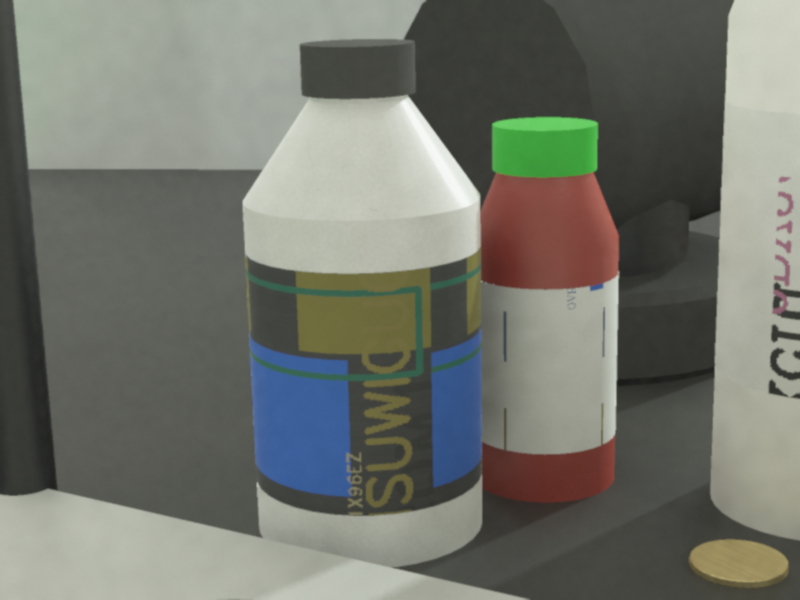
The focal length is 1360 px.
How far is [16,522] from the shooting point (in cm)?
36.2

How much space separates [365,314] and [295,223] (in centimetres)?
2.9

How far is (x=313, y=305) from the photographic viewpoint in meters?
0.341

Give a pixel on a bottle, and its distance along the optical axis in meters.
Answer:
(547,315), 0.382 meters

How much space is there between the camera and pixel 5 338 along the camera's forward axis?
1.210 ft

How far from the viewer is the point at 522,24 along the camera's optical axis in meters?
0.480

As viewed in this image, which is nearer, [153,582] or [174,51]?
[153,582]

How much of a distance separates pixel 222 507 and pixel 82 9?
690mm

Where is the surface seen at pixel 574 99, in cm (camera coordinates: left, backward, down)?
(-6.0, -46.8, -6.9)

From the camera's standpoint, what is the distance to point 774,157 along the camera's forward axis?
0.349 meters

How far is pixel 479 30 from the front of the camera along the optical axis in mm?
496

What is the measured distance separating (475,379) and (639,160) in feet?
0.510

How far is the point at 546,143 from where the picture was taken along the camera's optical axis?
37.7 cm

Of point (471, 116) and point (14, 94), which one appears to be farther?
point (471, 116)

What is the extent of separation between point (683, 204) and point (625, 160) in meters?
0.058

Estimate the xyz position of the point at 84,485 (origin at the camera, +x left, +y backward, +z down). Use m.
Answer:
(0.097, -0.417, 0.057)

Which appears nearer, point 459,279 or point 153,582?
point 153,582

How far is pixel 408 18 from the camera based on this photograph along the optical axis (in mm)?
971
